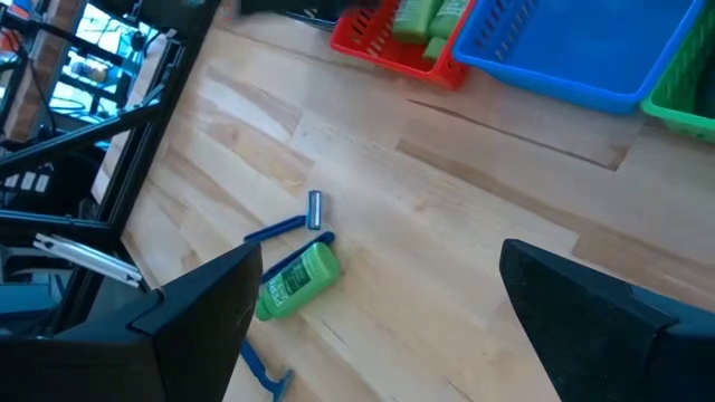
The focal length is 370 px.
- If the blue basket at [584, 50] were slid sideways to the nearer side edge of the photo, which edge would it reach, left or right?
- Right.
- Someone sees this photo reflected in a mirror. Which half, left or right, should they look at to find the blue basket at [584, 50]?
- Left.
